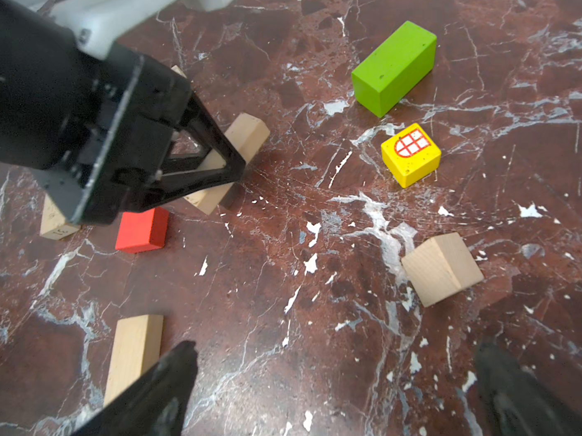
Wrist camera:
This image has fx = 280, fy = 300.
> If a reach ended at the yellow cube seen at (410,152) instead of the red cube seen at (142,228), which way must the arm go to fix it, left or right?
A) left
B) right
A
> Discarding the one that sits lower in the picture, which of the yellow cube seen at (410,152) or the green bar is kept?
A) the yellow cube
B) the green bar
B
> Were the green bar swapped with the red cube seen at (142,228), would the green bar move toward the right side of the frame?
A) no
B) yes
A
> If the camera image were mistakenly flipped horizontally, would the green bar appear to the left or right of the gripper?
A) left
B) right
A
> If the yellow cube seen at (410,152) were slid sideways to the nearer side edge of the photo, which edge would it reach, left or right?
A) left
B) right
B
